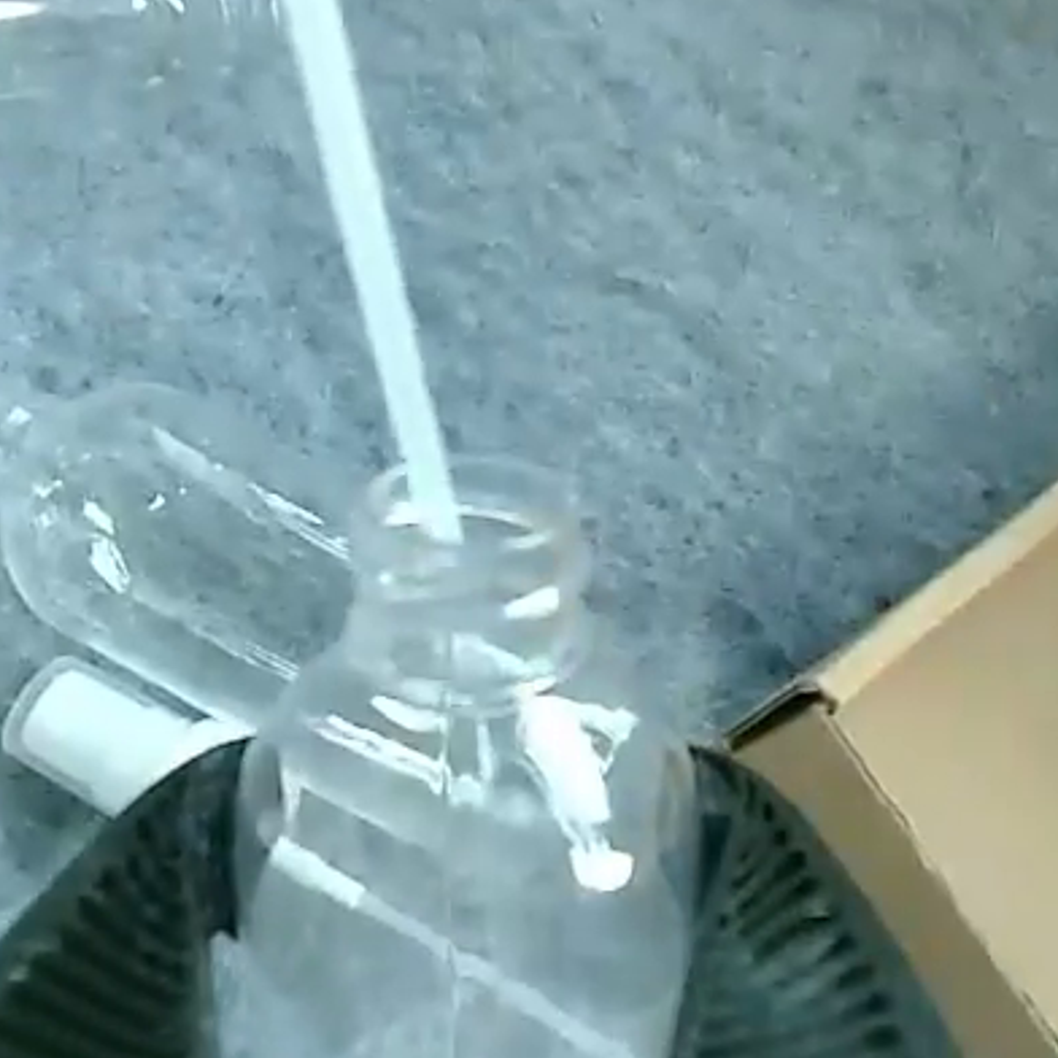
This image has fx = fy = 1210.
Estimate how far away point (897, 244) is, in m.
0.253
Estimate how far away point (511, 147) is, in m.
0.245
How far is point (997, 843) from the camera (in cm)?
21.1
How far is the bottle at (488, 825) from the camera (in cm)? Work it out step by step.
Actual size ≈ 4.2 cm
Edges: (241, 825), (697, 825)
Apparent size = 697 - 241 = 456 px
Depth = focal length · actual size / apparent size = 1210 · 4.2 / 456 = 11.1 cm
